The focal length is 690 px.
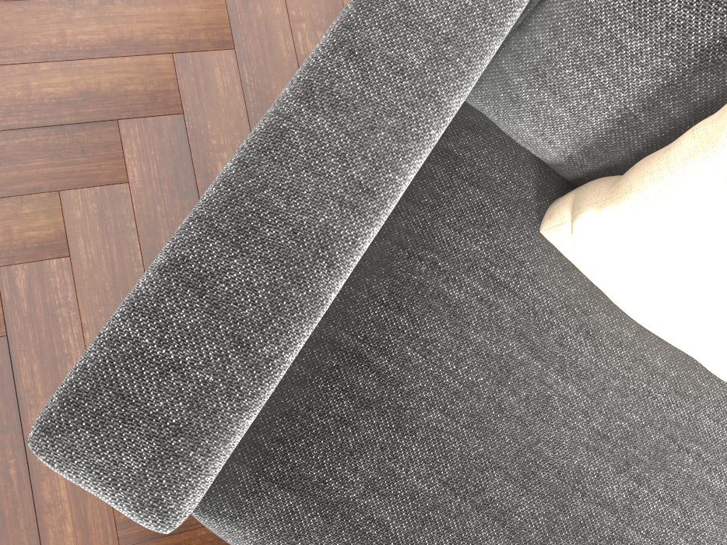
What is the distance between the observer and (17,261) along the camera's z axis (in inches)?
52.6

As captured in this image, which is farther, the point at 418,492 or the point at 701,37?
the point at 418,492

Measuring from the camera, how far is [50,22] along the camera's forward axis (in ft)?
4.67

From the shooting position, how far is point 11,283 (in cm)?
133

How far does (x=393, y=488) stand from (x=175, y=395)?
46cm

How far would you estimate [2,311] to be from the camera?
51.8 inches

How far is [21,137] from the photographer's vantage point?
137 cm

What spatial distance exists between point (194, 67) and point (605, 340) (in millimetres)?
1009

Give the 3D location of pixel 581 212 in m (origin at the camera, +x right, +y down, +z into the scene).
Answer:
(0.35, -0.10, 1.12)

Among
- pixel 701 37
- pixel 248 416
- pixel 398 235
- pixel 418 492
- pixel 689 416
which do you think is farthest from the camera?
pixel 689 416

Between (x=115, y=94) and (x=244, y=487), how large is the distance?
87 centimetres

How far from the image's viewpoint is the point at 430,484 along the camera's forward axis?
3.58 ft

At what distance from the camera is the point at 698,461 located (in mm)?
1239

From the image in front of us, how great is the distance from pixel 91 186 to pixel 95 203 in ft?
0.12

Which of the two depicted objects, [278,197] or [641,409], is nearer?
[278,197]

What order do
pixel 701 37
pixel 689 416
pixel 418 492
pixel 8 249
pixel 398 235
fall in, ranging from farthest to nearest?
1. pixel 8 249
2. pixel 689 416
3. pixel 398 235
4. pixel 418 492
5. pixel 701 37

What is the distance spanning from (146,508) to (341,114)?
512mm

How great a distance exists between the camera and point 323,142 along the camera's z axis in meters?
0.85

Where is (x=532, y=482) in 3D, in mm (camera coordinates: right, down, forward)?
(280, 349, 1140)

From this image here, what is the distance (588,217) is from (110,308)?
0.92 m

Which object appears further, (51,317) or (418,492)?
(51,317)

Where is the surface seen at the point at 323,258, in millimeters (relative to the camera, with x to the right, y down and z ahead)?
(-48, -17, 831)

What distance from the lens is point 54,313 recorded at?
1.34m
